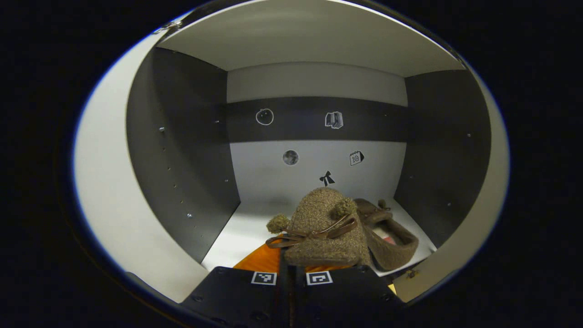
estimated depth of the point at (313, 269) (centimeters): 8.7
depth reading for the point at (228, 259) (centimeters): 20.7
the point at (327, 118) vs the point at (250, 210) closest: point at (327, 118)
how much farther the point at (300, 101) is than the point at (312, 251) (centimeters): 21.1
